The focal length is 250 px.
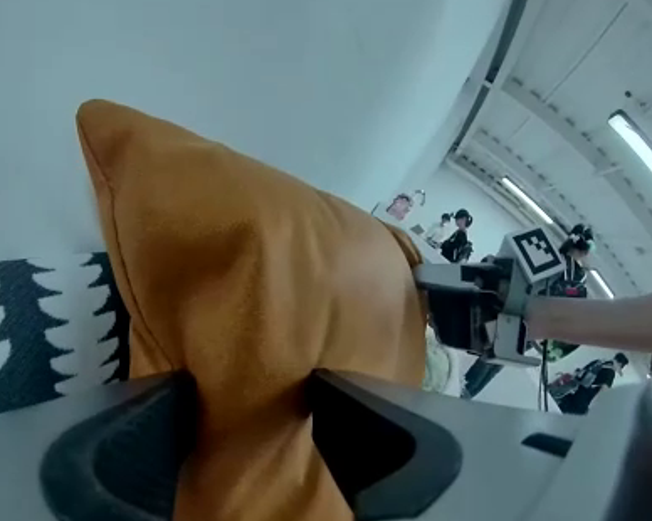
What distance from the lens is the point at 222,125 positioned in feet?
0.583

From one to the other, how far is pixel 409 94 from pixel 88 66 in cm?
64.1

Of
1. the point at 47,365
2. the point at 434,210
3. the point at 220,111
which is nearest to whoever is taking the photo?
the point at 47,365

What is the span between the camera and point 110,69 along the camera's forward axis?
3.15 inches

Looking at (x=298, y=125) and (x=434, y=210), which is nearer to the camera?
(x=298, y=125)

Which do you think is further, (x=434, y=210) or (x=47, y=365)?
(x=434, y=210)

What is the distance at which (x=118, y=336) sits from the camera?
0.130 meters

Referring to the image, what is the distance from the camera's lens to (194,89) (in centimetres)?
13.5

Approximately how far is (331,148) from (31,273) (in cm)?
40.0

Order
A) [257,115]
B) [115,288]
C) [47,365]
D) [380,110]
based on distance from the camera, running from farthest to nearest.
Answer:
[380,110] → [257,115] → [115,288] → [47,365]

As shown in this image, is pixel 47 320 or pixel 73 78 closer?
pixel 73 78

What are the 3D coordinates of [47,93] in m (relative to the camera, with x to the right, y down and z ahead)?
(-0.127, -0.084, 0.059)

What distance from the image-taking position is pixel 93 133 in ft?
0.265

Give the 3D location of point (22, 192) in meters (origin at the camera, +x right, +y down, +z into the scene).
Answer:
(-0.162, -0.037, 0.072)

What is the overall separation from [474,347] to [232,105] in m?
0.378

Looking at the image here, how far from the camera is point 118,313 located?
0.133m

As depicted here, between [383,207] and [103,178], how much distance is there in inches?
47.07

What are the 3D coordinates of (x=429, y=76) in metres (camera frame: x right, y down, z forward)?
(0.298, -0.468, 0.587)

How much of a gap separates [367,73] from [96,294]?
16.34 inches

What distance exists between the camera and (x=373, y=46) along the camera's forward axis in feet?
0.944

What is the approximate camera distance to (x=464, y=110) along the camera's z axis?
303.5cm

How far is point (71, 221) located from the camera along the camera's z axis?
0.110m

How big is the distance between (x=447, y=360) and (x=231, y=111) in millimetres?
676
